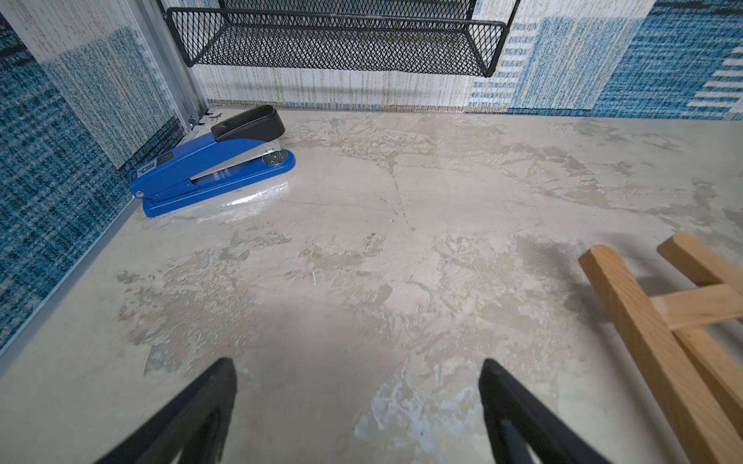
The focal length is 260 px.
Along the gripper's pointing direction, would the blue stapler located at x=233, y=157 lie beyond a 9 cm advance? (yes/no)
Yes.

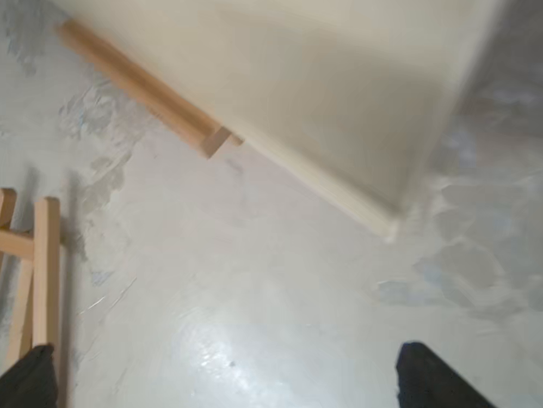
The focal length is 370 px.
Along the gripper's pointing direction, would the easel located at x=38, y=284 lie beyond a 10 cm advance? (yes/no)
Yes.

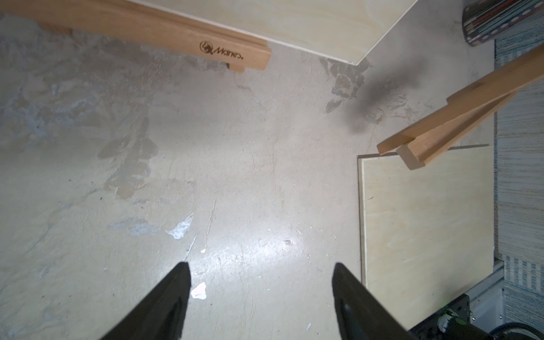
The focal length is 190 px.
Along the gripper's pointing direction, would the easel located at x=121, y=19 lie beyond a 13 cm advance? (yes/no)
No.

